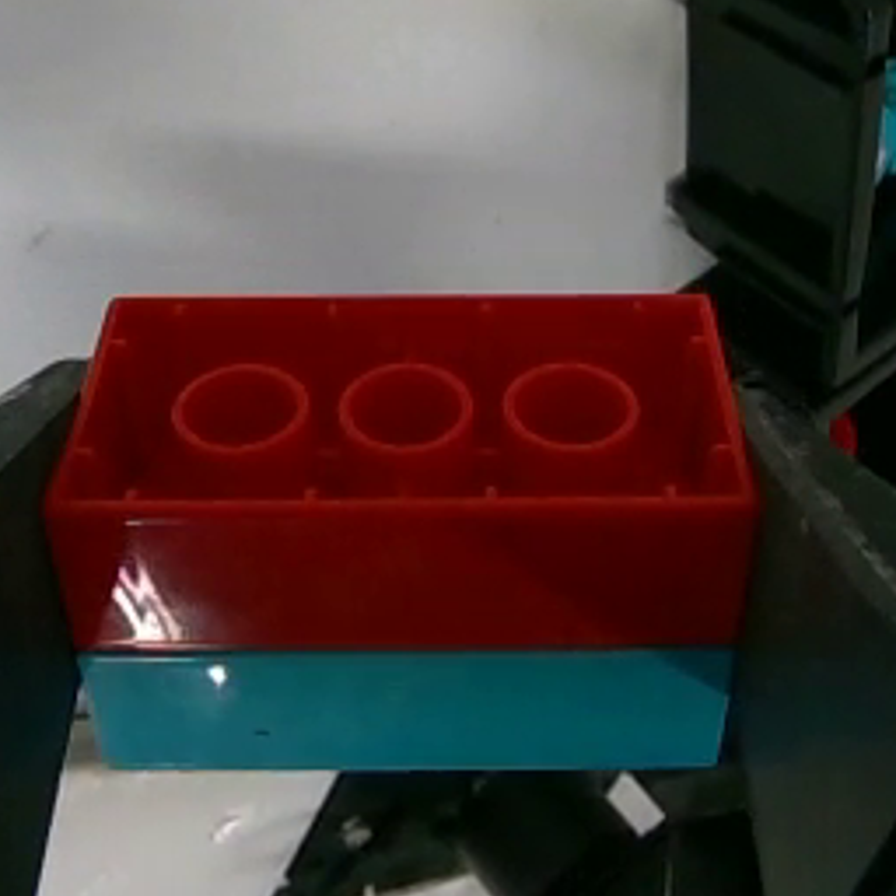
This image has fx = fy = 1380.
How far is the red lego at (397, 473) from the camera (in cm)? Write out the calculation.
Real size ≈ 6.2 cm
Edges: (57, 475), (746, 471)
Size in pixels = √((746 − 57)² + (475 − 471)²) = 689 px
Distance = focal length × real size ÷ size in pixels = 1380 × 6.2 ÷ 689 = 12.4 cm
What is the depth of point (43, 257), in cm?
32.5
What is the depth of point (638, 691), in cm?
13.4
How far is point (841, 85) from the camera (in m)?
0.363
